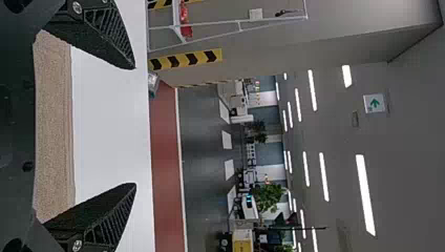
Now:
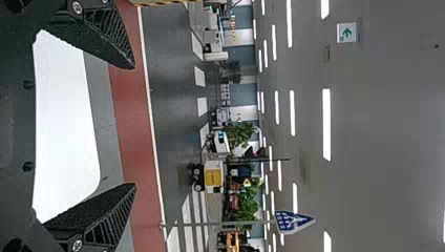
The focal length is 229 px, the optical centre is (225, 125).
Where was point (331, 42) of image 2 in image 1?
[358, 109]
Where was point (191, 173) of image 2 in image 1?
[219, 244]
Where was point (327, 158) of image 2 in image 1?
[372, 232]
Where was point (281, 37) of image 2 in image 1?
[305, 100]
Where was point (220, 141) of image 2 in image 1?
[248, 205]
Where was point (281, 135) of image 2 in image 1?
[313, 199]
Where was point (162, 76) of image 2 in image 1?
[192, 141]
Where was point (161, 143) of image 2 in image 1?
[189, 213]
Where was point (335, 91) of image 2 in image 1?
[369, 158]
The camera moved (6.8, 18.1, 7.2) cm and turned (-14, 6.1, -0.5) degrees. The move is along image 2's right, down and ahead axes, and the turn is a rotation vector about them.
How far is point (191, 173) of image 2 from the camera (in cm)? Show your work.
Match in image 1: (219, 244)
Lens distortion: small
Corrected for the turn = (219, 244) rotated by (14, -6.1, 0.5) degrees = (195, 180)
Shift in y = 180 − 173 = 7 px, too small to triangulate
Estimated depth ≈ 527.5 cm
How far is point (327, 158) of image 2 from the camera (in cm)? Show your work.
Match in image 1: (372, 232)
Lens distortion: small
Corrected for the turn = (372, 232) rotated by (14, -6.1, 0.5) degrees = (330, 167)
Shift in y = 167 − 158 = 9 px, too small to triangulate
Estimated depth ≈ 397.7 cm
